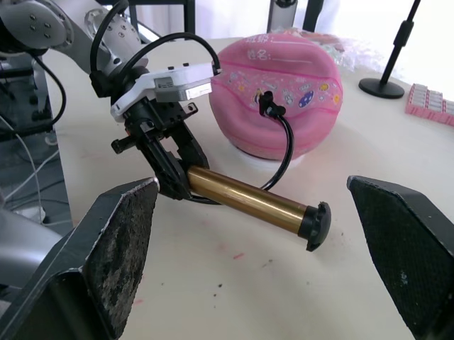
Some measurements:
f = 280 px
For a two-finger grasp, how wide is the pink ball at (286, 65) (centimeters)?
Around 15.5 centimeters, I'd say.
